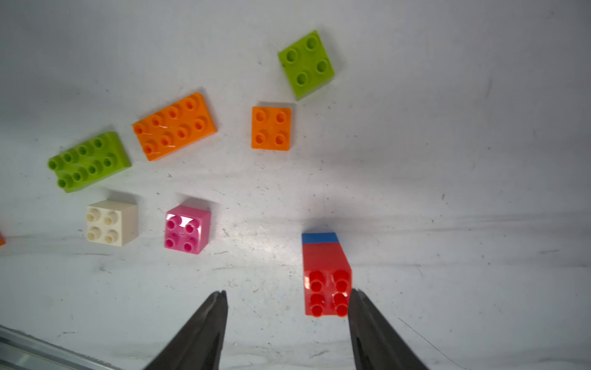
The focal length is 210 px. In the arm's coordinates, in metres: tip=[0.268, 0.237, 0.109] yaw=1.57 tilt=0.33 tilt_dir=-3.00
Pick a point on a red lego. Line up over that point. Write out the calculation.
Red lego: pixel (327, 269)
Going straight down, the gripper lands at: (295, 229)
Gap right in the image ≈ 0.023 m
Gap up in the image ≈ -0.005 m
Image right, in the arm's axes = (cos(yaw), sin(yaw)) = (cos(1.57), sin(1.57)) = (0.001, 1.000)
Image up, in the arm's axes = (-sin(yaw), cos(yaw)) = (-1.000, 0.001)
Move = gap right × image right + gap up × image up = 0.023 × (0.001, 1.000) + (-0.005) × (-1.000, 0.001) = (0.005, 0.023) m
Target = tip + move = (0.268, 0.237) + (0.005, 0.023) = (0.273, 0.260) m
Distance to move = √(0.005² + 0.023²) = 0.024 m
Already lined up (within 0.02 m)? 0.024 ≥ 0.02, so no
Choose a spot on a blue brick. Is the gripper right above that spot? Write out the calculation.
Blue brick: pixel (327, 236)
Going straight down, the gripper lands at: (295, 229)
Gap right in the image ≈ 0.029 m
Gap up in the image ≈ -0.003 m
Image right, in the arm's axes = (cos(yaw), sin(yaw)) = (cos(1.57), sin(1.57)) = (0.001, 1.000)
Image up, in the arm's axes = (-sin(yaw), cos(yaw)) = (-1.000, 0.001)
Move = gap right × image right + gap up × image up = 0.029 × (0.001, 1.000) + (-0.003) × (-1.000, 0.001) = (0.003, 0.029) m
Target = tip + move = (0.268, 0.237) + (0.003, 0.029) = (0.271, 0.266) m
Distance to move = √(0.003² + 0.029²) = 0.029 m
Lined up (within 0.02 m)? 0.029 ≥ 0.02, so no
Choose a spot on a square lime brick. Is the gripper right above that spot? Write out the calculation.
Square lime brick: pixel (304, 58)
Going straight down, the gripper lands at: (295, 229)
Gap right in the image ≈ 0.006 m
Gap up in the image ≈ 0.127 m
Image right, in the arm's axes = (cos(yaw), sin(yaw)) = (cos(1.57), sin(1.57)) = (0.001, 1.000)
Image up, in the arm's axes = (-sin(yaw), cos(yaw)) = (-1.000, 0.001)
Move = gap right × image right + gap up × image up = 0.006 × (0.001, 1.000) + 0.127 × (-1.000, 0.001) = (-0.127, 0.006) m
Target = tip + move = (0.268, 0.237) + (-0.127, 0.006) = (0.141, 0.243) m
Distance to move = √((-0.127)² + 0.006²) = 0.127 m
Lined up (within 0.02 m)? 0.127 ≥ 0.02, so no
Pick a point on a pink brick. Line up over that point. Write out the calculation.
Pink brick: pixel (187, 221)
Going straight down, the gripper lands at: (295, 229)
Gap right in the image ≈ -0.090 m
Gap up in the image ≈ 0.011 m
Image right, in the arm's axes = (cos(yaw), sin(yaw)) = (cos(1.57), sin(1.57)) = (0.001, 1.000)
Image up, in the arm's axes = (-sin(yaw), cos(yaw)) = (-1.000, 0.001)
Move = gap right × image right + gap up × image up = -0.090 × (0.001, 1.000) + 0.011 × (-1.000, 0.001) = (-0.011, -0.090) m
Target = tip + move = (0.268, 0.237) + (-0.011, -0.090) = (0.257, 0.147) m
Distance to move = √((-0.011)² + (-0.090)²) = 0.091 m
Already lined up (within 0.02 m)? 0.091 ≥ 0.02, so no
